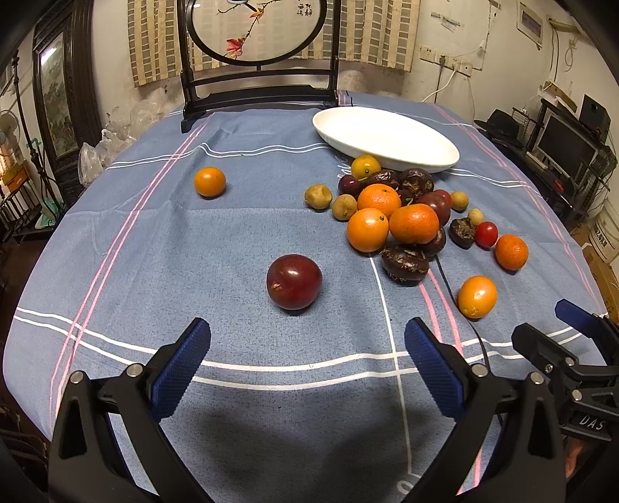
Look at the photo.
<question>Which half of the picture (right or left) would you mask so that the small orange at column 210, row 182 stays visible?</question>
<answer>right</answer>
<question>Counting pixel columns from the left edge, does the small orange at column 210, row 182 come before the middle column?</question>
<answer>yes</answer>
